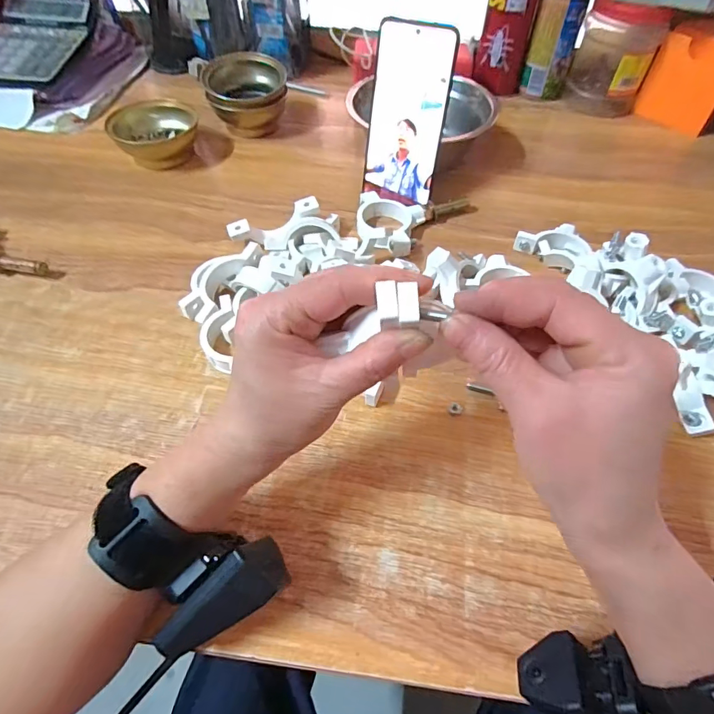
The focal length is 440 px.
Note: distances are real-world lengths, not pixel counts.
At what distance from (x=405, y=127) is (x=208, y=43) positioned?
0.398 metres

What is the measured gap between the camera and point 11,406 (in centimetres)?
34.9

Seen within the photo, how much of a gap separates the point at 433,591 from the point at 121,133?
582 mm

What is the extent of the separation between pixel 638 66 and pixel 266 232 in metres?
0.540

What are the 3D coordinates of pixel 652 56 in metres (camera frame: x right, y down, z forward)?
(0.386, -0.390, 0.575)

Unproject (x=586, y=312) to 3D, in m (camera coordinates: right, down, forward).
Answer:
(0.084, -0.016, 0.158)

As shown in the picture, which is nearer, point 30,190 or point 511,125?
point 30,190

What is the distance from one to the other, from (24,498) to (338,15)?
2.445 feet

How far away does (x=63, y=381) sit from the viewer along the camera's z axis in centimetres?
36.2

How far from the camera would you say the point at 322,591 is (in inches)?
10.33

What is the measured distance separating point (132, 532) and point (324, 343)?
125 millimetres

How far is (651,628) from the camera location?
16.6cm

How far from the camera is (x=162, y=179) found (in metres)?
0.536

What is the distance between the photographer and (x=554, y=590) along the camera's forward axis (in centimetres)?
25.8

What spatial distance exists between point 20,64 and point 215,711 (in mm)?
787

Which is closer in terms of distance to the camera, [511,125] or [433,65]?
[433,65]

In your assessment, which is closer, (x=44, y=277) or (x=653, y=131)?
(x=44, y=277)

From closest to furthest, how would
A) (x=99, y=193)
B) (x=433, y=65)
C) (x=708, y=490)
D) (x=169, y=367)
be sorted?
(x=708, y=490) < (x=169, y=367) < (x=433, y=65) < (x=99, y=193)

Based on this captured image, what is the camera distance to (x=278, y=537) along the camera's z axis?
0.282 m

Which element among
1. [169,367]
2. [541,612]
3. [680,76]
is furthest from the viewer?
[680,76]

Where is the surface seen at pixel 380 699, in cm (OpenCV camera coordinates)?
(4.4, 65.2, 81.1)

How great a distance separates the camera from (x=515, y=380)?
163 millimetres

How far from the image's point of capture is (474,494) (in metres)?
0.298
